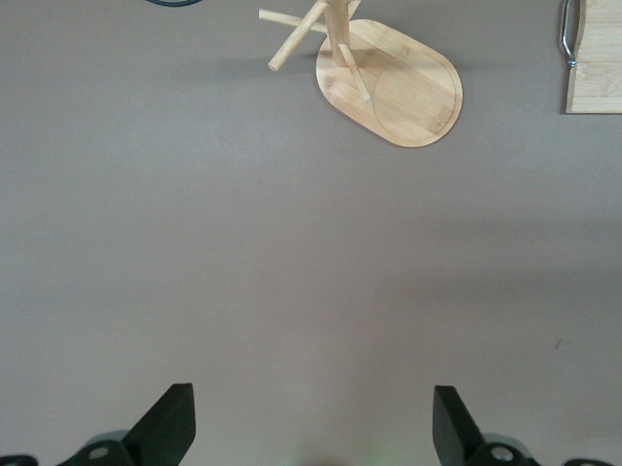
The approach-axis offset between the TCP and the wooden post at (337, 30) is 11.5 inches.
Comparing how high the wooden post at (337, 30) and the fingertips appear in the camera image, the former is higher.
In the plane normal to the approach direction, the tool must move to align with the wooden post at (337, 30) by 0.3 inches right and 10.9 inches up.
